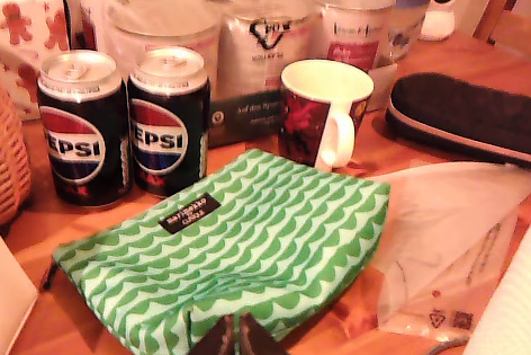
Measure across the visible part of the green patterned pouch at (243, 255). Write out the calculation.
Physical span ≈ 22.5 cm
Endpoints: (104, 326), (385, 183)
Span in the image = √((385 - 104)² + (326 - 183)²) = 315 px
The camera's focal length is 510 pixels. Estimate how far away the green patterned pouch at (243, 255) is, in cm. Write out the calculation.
Distance from the camera = focal length · physical span / span in the image = 510 · 22.5 / 315 = 36.4 cm
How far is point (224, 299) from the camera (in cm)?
28.6
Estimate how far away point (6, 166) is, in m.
0.366
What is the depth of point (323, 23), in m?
0.502
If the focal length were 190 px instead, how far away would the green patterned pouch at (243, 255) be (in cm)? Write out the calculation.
Distance from the camera = focal length · physical span / span in the image = 190 · 22.5 / 315 = 13.6 cm
